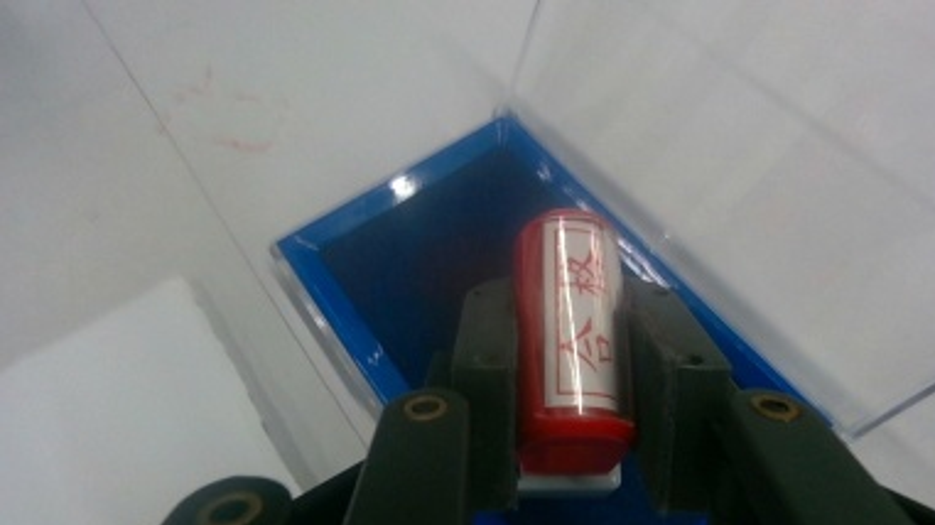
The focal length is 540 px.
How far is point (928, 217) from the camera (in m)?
0.176
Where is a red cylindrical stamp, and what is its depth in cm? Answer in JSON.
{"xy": [575, 423], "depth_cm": 7.9}
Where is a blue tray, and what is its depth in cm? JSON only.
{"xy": [388, 261], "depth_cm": 14.8}
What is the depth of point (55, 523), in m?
0.130
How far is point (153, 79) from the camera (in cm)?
20.2
